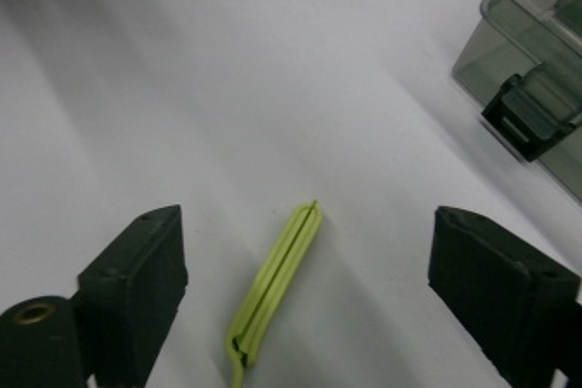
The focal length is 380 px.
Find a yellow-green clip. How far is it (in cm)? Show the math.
Location: (271, 284)
Edge pixels: (232, 366), (308, 202)
Size in the image = sqrt((308 - 232)^2 + (366 - 202)^2) = 181 px
True size: about 5.7 cm
Distance = focal length * true size / size in the image = 380 * 5.7 / 181 = 12.0 cm
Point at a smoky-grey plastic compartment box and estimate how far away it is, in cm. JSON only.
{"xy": [548, 66], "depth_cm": 12.0}
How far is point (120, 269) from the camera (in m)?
0.066
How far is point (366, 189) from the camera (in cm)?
14.4
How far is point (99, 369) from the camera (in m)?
0.066
